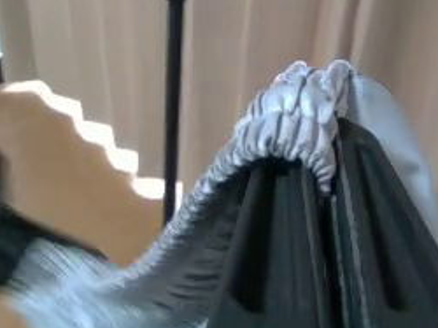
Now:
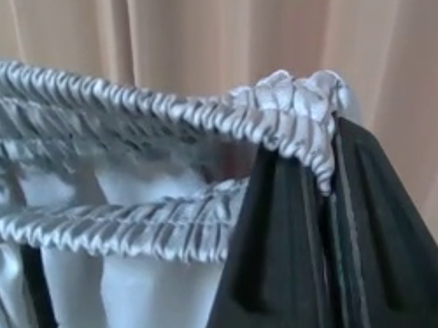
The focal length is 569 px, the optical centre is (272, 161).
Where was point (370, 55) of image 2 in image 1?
out of view
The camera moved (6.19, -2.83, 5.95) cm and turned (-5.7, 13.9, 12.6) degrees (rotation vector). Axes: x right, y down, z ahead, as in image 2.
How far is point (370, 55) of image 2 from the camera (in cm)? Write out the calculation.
Same point in image 1: out of view, so can't triangulate
Depth ≈ 72.2 cm
